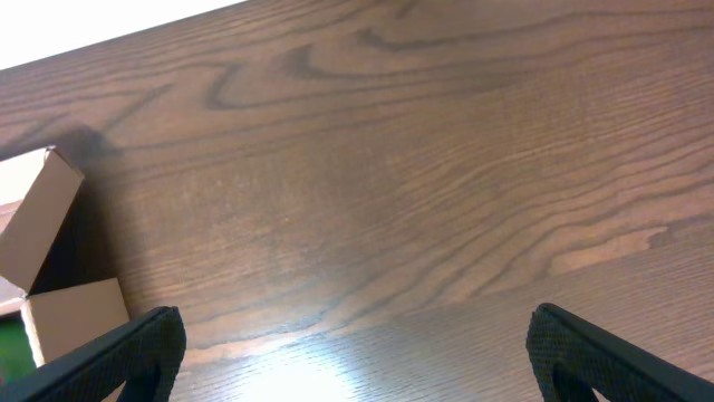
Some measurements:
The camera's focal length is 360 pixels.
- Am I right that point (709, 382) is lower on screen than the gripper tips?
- yes
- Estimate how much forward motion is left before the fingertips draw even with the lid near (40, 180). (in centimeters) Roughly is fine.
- roughly 21 centimeters
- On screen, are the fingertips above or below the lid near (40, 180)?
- below
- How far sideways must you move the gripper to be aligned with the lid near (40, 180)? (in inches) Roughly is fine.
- 11 inches left
